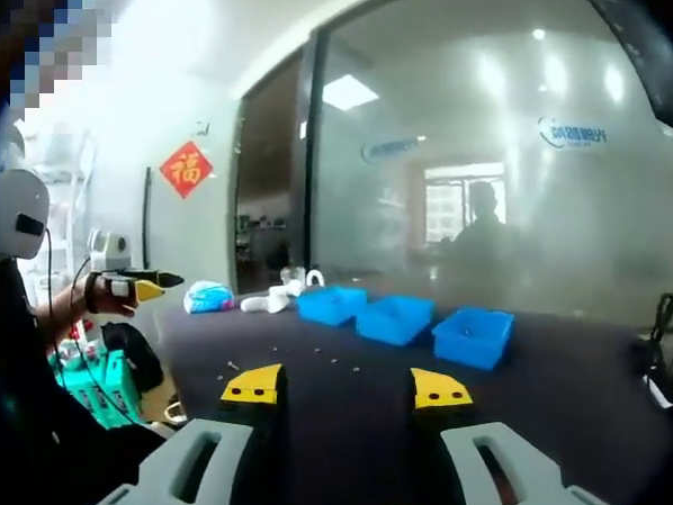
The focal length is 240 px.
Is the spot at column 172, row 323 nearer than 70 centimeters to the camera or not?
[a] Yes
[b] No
[a]
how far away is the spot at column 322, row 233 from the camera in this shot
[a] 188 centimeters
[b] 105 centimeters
[b]
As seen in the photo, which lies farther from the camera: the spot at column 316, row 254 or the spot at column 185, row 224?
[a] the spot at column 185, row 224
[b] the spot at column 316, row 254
[a]
